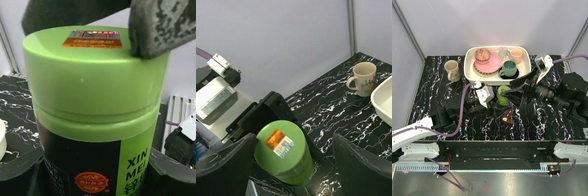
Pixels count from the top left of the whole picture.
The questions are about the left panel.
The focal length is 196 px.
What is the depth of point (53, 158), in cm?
7.7
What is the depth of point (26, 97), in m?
0.782
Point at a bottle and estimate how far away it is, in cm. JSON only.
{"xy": [93, 141], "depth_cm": 6.6}
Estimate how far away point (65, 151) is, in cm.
7.1
